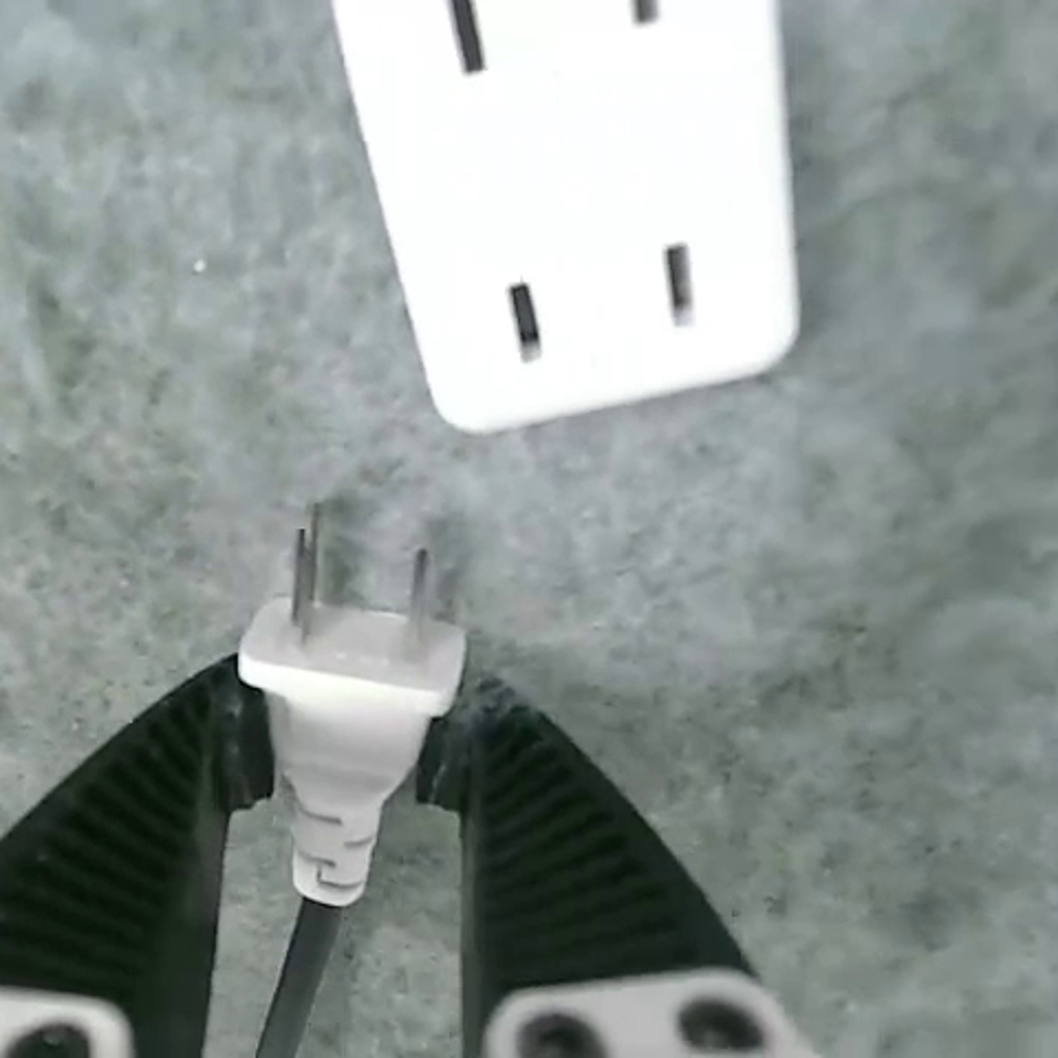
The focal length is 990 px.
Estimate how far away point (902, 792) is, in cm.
12.2
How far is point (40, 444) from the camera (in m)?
0.109
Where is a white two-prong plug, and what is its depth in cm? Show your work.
Position in the image: (351, 664)
Endpoints: (238, 667), (419, 753)
Span in the image = √((419 - 238)² + (753 - 667)²) = 200 px
Physical span ≈ 2.3 cm
Distance from the camera = focal length × physical span / span in the image = 990 × 2.3 / 200 = 11.4 cm
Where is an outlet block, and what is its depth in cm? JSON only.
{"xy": [576, 199], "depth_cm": 7.4}
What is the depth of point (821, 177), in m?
0.090
